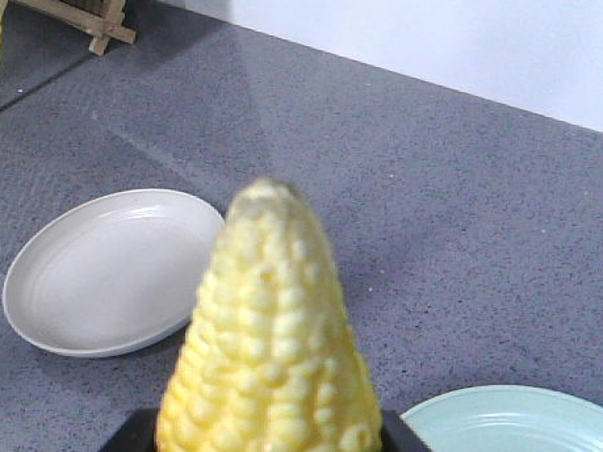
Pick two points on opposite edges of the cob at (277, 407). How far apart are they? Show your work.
True span ≈ 3.4 cm
Edge pixels: (162, 403), (380, 411)
Span in pixels = sqrt((380 - 162)^2 + (411 - 403)^2) = 218 px
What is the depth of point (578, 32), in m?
0.565
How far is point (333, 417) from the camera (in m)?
0.091
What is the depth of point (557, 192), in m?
0.556
